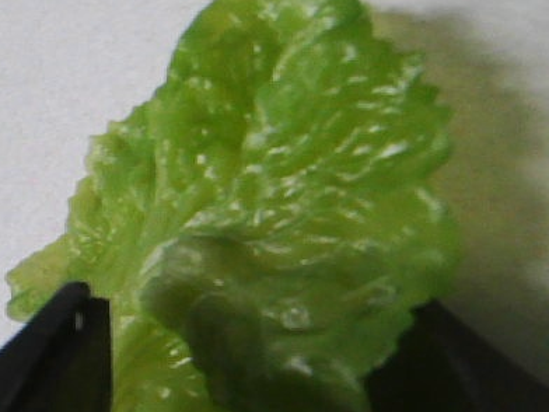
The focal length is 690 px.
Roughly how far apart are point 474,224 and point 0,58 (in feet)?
0.632

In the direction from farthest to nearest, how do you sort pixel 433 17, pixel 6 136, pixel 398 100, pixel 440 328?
pixel 6 136, pixel 433 17, pixel 398 100, pixel 440 328

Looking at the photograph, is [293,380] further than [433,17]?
No

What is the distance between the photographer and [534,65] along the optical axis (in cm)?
12.9

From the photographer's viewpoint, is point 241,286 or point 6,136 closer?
point 241,286

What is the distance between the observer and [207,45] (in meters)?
0.159

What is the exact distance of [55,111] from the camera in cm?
22.0

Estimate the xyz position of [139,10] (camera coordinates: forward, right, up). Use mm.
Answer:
(206, -42, 60)

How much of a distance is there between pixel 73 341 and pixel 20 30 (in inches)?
7.31

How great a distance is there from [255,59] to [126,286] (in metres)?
0.059

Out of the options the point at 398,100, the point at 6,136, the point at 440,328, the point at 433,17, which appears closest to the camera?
the point at 440,328

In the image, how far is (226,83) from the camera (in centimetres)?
15.5

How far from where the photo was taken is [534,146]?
12.6 cm

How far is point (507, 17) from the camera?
0.441ft

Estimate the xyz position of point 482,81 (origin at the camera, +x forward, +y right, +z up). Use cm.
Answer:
(13.4, 4.0, 2.4)

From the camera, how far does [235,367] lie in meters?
0.121

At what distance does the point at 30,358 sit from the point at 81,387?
14mm

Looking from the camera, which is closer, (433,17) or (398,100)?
(398,100)

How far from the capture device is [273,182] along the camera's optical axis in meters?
0.128

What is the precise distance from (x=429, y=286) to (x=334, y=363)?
1.9 cm

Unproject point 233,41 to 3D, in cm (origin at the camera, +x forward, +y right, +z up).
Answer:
(15.7, -0.9, 3.8)

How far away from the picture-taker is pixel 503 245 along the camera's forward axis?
12.6 centimetres

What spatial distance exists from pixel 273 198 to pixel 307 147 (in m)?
0.011
